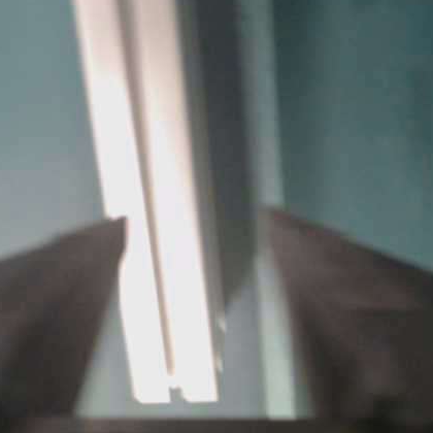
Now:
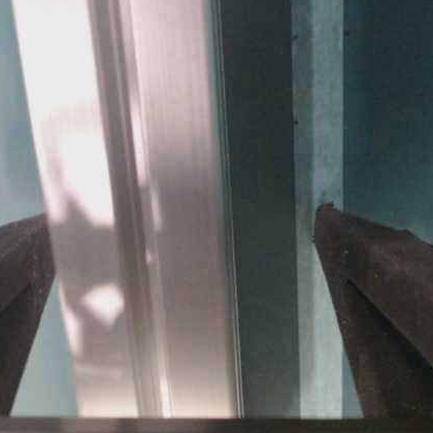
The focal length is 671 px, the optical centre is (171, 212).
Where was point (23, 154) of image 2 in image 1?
[74, 94]
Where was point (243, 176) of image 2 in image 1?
[213, 105]
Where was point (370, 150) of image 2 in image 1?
[292, 86]
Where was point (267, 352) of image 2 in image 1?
[233, 226]
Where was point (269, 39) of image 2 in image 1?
[226, 17]
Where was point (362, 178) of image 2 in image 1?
[288, 105]
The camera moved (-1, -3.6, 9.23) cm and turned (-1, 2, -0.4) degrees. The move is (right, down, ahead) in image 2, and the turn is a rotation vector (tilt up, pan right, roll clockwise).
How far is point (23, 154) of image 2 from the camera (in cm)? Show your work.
In image 1: (74, 94)
Lens distortion: small
Corrected for the turn = (74, 94) rotated by (1, -2, 0.4) degrees = (50, 80)
Disparity in y = 80 - 154 = -74 px
Pixels from centre = 80 - 212 = -132 px
Depth = (focal length * move down - pixels from centre * move ahead) / disparity = (671 * (-3.6) - (-132) * 9.23) / (-74) = (-2415.6 - (-1218.36)) / (-74) = -1197.24 / (-74) = 16.2 cm
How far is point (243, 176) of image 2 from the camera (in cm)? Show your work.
In image 1: (213, 105)
Lens distortion: small
Corrected for the turn = (213, 105) rotated by (1, -2, 0.4) degrees = (190, 93)
Disparity in y = 93 - 176 = -83 px
Pixels from centre = 93 - 212 = -119 px
Depth = (focal length * move down - pixels from centre * move ahead) / disparity = (671 * (-3.6) - (-119) * 9.23) / (-83) = (-2415.6 - (-1098.37)) / (-83) = -1317.23 / (-83) = 15.9 cm
